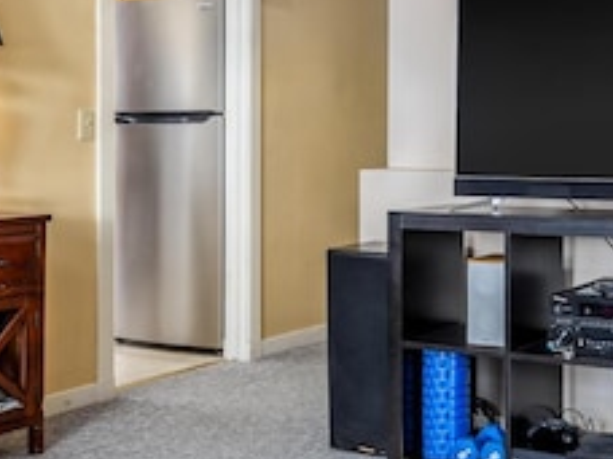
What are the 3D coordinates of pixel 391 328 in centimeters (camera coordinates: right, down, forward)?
(27, 30, 327)

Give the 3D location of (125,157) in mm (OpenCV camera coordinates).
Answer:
(-893, -376, 5500)

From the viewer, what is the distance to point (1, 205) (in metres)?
4.00

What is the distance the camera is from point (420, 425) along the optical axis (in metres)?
3.32

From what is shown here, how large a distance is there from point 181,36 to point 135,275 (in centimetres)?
122

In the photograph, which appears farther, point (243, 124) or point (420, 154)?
point (243, 124)

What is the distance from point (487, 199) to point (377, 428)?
849 mm

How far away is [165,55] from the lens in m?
5.29

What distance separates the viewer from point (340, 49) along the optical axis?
5.47 metres

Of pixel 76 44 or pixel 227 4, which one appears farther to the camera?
pixel 227 4

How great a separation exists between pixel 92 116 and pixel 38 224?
798 millimetres

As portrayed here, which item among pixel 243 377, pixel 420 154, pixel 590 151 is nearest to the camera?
pixel 590 151

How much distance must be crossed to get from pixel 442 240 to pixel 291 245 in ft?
6.41

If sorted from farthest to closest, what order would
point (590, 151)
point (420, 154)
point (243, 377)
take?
point (243, 377), point (420, 154), point (590, 151)

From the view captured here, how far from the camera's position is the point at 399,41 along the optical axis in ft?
12.8

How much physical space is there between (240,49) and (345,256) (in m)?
1.84

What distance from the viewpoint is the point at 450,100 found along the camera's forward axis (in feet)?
12.4

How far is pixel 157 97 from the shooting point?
5.34 metres

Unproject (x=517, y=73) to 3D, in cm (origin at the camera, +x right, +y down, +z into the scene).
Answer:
(65, -48, 314)

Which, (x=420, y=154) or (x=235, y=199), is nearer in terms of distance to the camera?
(x=420, y=154)

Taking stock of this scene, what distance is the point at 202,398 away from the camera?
173 inches

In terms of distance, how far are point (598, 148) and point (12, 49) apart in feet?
7.19

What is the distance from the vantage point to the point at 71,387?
429 centimetres
